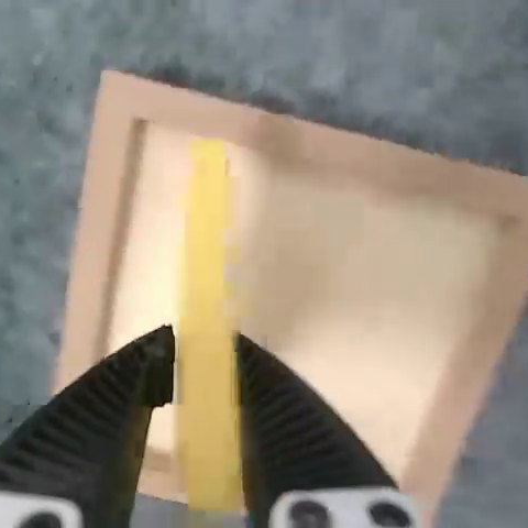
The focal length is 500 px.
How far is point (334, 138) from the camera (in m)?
0.130
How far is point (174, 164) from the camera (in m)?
0.143
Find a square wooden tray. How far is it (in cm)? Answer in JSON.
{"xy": [393, 259], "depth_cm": 14.4}
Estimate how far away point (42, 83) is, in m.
0.141
